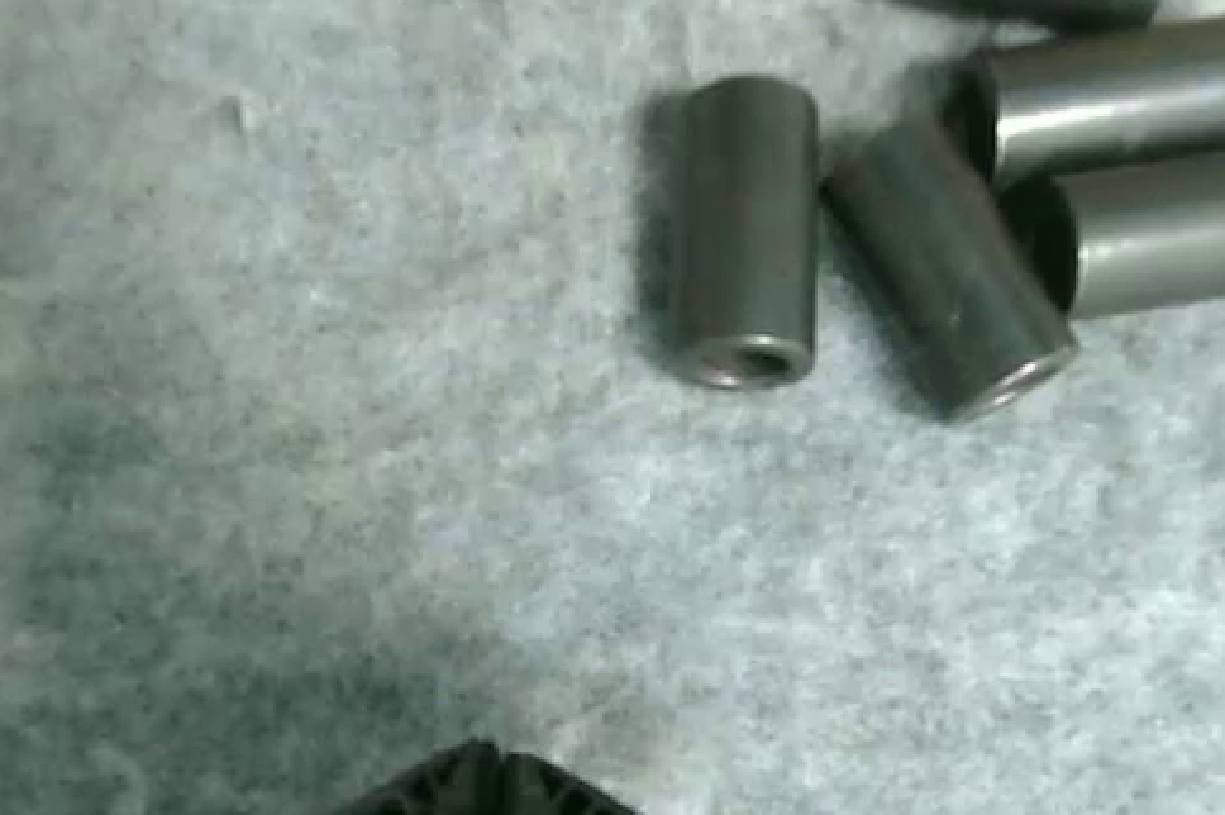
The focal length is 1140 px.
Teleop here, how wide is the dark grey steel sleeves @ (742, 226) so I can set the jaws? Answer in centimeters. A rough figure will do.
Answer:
Around 2 cm
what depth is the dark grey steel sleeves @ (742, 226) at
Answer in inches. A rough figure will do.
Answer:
Around 5 in
